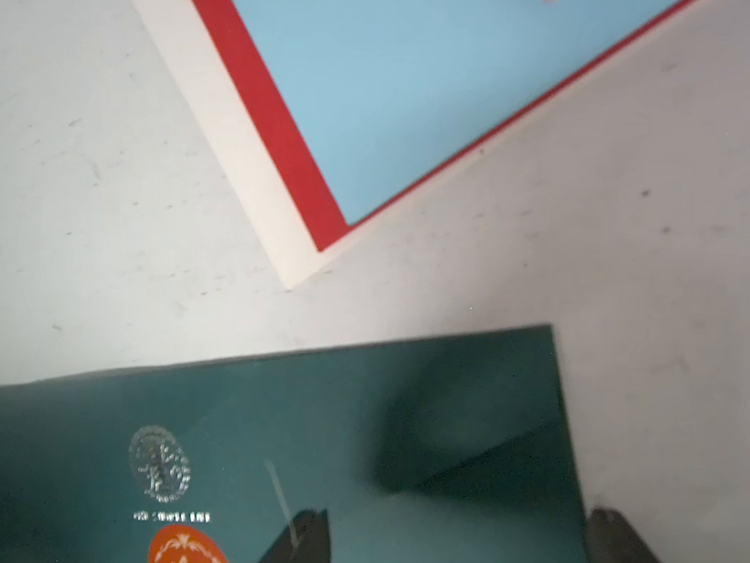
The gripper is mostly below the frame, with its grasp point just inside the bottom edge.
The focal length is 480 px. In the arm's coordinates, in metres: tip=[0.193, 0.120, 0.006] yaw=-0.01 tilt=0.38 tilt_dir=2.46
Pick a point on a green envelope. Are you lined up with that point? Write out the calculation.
Green envelope: pixel (427, 433)
Going straight down, the gripper lands at: (455, 524)
Offset right in the picture ≈ -0.006 m
Offset up in the picture ≈ 0.018 m
Picture right, in the arm's axes = (cos(yaw), sin(yaw)) = (cos(-0.01), sin(-0.01)) = (1.000, -0.010)
Picture up, in the arm's axes = (-sin(yaw), cos(yaw)) = (0.010, 1.000)
Move = offset right * picture right + offset up * picture up = -0.006 * (1.000, -0.010) + 0.018 * (0.010, 1.000) = (-0.006, 0.018) m
Goal = tip + move = (0.193, 0.120) + (-0.006, 0.018) = (0.187, 0.138) m
Distance to move = sqrt((-0.006)^2 + 0.018^2) = 0.019 m
Lined up (within 0.02 m)? 0.019 < 0.02, so yes
